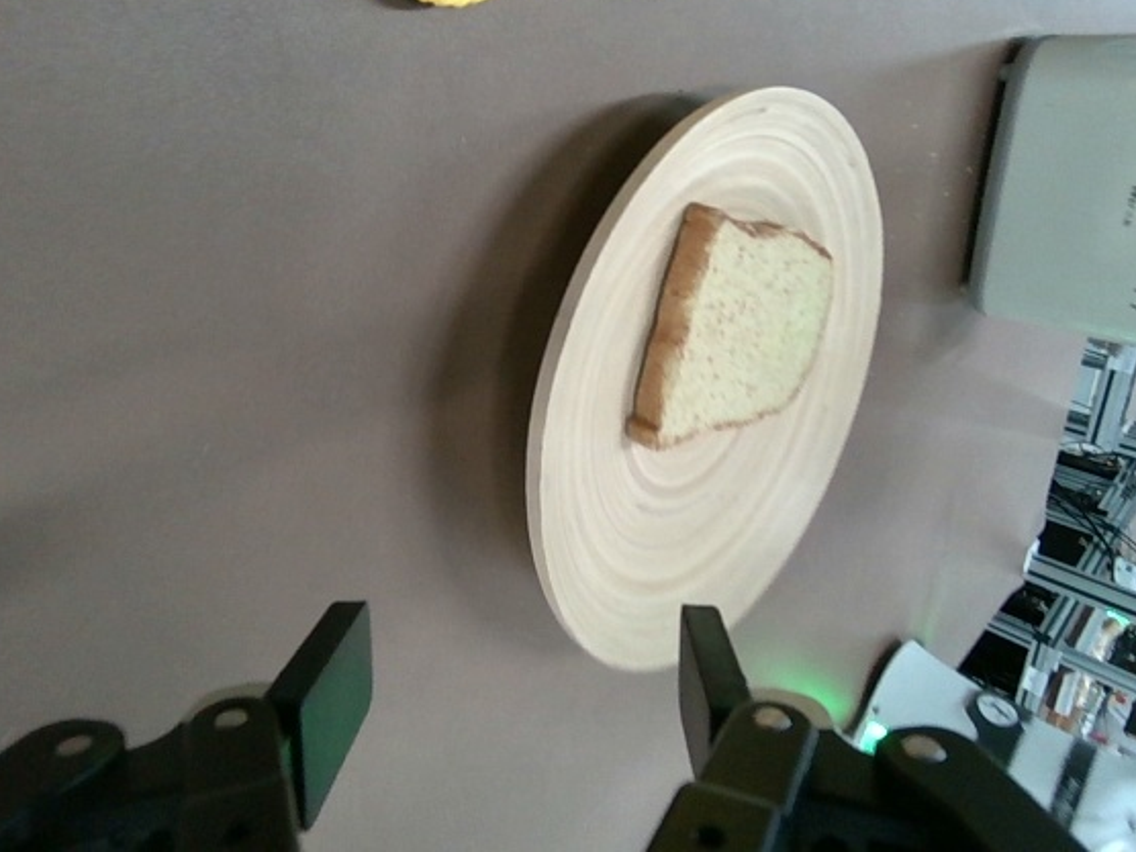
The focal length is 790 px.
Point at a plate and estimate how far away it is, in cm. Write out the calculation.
Location: (640, 534)
Edges: (606, 663), (797, 90)
Apparent span = sqrt((797 - 606)^2 + (663 - 90)^2) = 604 px
True span: about 28.3 cm
Distance = focal length * true span / apparent span = 790 * 28.3 / 604 = 37.0 cm
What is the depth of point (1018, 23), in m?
0.672
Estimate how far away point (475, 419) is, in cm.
33.3
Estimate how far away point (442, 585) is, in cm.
34.6
